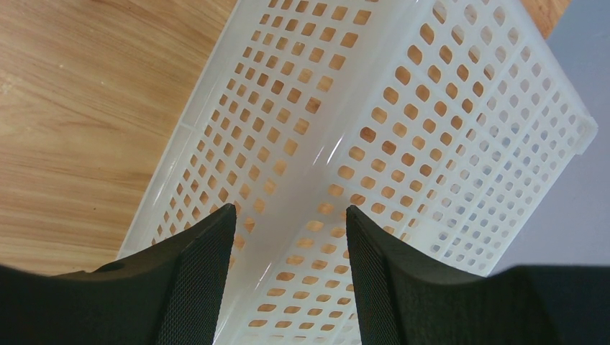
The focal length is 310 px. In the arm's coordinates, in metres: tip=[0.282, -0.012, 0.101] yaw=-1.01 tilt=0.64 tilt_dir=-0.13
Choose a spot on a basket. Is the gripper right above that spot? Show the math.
Basket: at (395, 107)
Going straight down, the gripper lands at: (289, 211)
Gap right in the image: about 0.045 m
Gap up in the image: about 0.049 m
Image right, in the arm's axes = (cos(yaw), sin(yaw)) = (cos(-1.01), sin(-1.01)) = (0.532, -0.847)
Image up, in the arm's axes = (-sin(yaw), cos(yaw)) = (0.847, 0.532)
Move = gap right * image right + gap up * image up = 0.045 * (0.532, -0.847) + 0.049 * (0.847, 0.532) = (0.065, -0.012) m
Target = tip + move = (0.282, -0.012) + (0.065, -0.012) = (0.347, -0.024) m
Length of the move = sqrt(0.065^2 + (-0.012)^2) = 0.066 m
Lined up (within 0.02 m)? 0.066 >= 0.02, so no
